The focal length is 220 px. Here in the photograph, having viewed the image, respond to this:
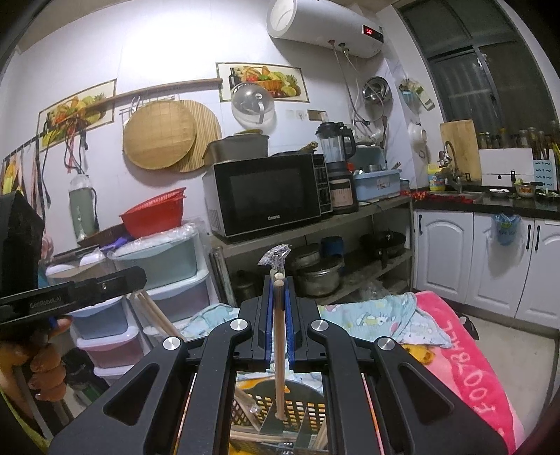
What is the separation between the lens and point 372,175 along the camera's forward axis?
3.462 feet

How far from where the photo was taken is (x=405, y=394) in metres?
0.04

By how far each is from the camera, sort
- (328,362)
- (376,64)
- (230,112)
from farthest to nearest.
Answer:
1. (376,64)
2. (230,112)
3. (328,362)

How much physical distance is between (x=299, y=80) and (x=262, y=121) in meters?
0.49

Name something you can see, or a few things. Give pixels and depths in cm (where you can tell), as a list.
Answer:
- clear plastic sleeve (277, 257)
- plastic drawer tower (165, 277): 67.5 cm
- latticed utensil basket (301, 409): 21.9 cm
- microwave (265, 193): 76.4 cm
- pink blanket (465, 353)

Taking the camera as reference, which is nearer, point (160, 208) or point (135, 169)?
point (160, 208)

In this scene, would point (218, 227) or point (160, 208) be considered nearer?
point (160, 208)

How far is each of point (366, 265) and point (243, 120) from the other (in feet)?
3.55

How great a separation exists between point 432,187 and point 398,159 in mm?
370

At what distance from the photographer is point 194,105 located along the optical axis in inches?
36.01

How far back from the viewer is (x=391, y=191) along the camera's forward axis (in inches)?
45.64

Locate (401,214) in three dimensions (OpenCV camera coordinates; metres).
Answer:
(0.819, -0.103, 1.253)

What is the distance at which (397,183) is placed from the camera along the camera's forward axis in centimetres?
117.4

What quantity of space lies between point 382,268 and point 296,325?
1.18m

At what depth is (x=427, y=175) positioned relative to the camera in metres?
1.42

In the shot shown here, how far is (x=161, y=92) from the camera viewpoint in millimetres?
849

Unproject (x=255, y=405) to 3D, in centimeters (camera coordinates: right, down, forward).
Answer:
(-2.3, 18.0, 16.5)

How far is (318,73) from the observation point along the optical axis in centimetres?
123.6
